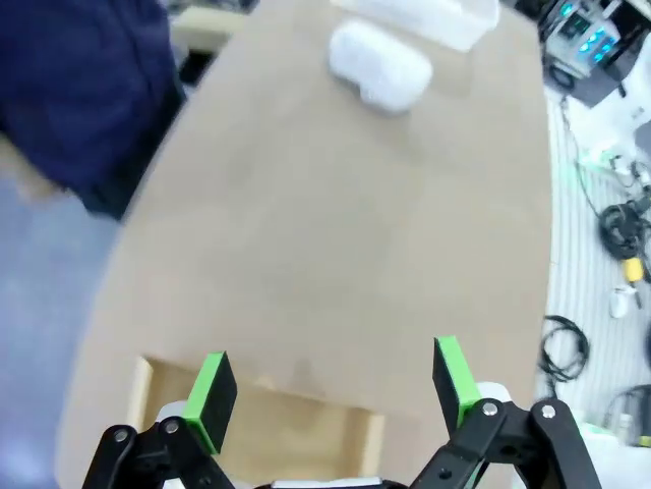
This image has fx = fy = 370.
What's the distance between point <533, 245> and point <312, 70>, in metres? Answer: Approximately 0.442 metres.
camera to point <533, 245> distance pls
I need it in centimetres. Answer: That's 51.3 centimetres.
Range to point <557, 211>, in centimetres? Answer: 70.9 centimetres, roughly.
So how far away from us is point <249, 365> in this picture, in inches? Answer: Its depth is about 16.1 inches.
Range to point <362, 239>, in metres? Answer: Roughly 0.473 metres from the viewpoint.
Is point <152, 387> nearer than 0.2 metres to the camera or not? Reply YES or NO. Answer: NO
